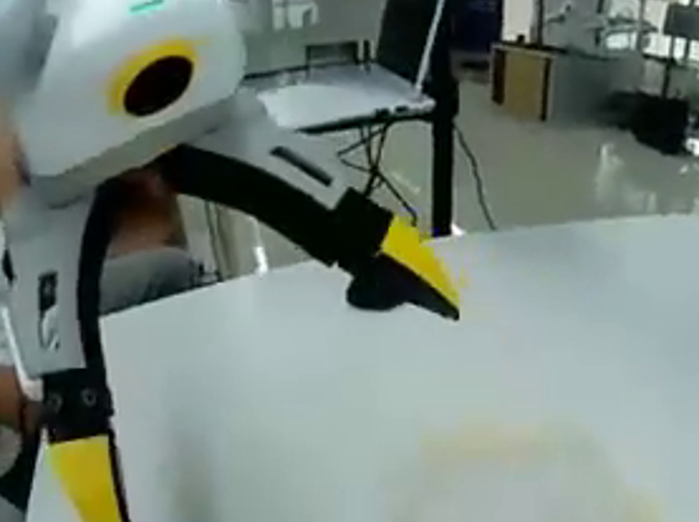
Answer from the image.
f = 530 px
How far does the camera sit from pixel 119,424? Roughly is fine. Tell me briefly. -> 40 cm from the camera.
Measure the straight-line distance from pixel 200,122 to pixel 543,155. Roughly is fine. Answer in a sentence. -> My estimate is 391 cm.
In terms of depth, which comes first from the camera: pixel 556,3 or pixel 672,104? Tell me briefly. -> Closer: pixel 672,104
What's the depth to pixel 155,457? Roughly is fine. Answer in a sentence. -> Pixel 155,457 sits about 36 cm away.
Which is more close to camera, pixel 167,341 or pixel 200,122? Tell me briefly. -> Closer: pixel 200,122
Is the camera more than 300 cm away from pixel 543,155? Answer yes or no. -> Yes.
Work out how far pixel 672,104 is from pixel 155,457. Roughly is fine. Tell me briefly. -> Just about 501 cm.
